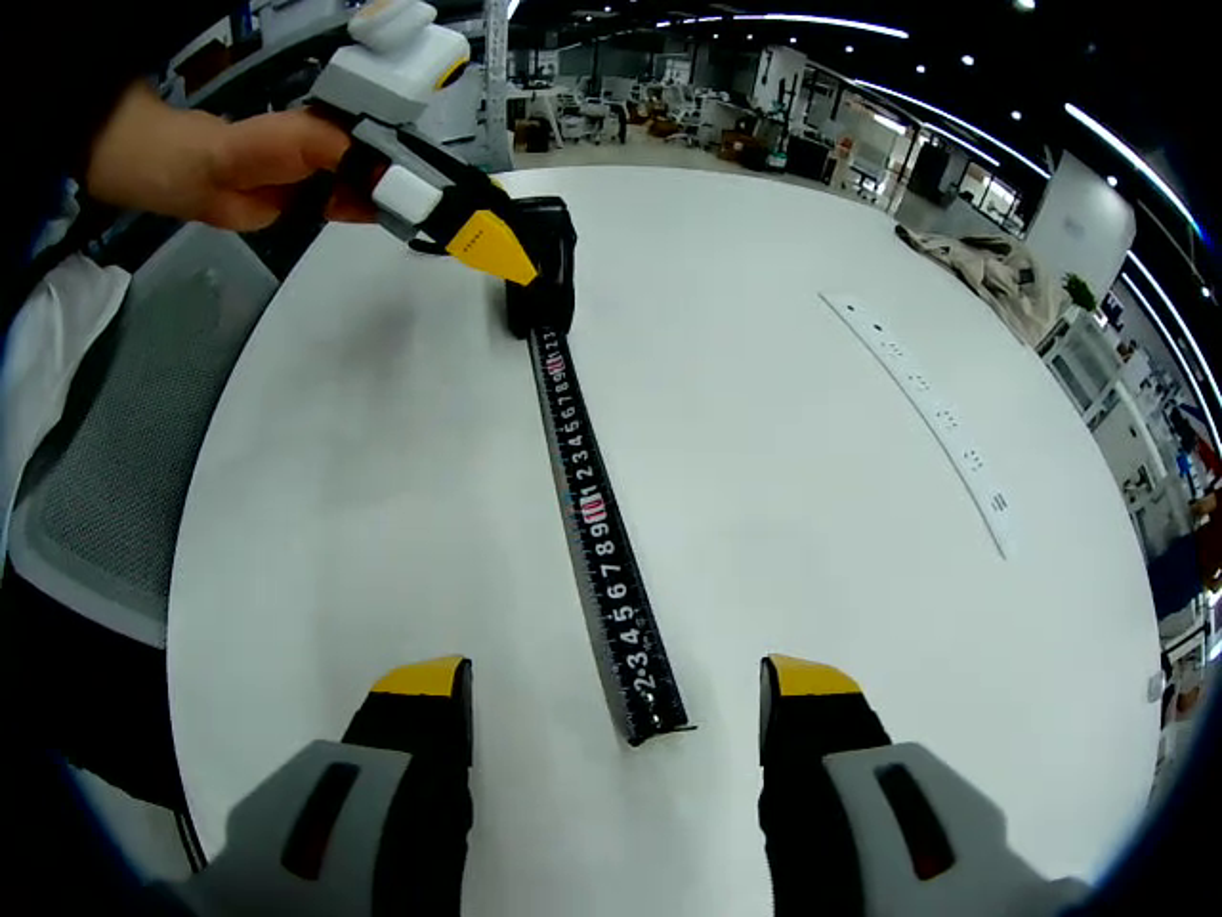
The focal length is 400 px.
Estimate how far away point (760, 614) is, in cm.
17.4
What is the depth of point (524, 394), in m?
0.235
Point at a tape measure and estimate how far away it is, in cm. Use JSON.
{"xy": [634, 667], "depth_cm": 14.4}
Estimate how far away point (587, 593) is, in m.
0.167
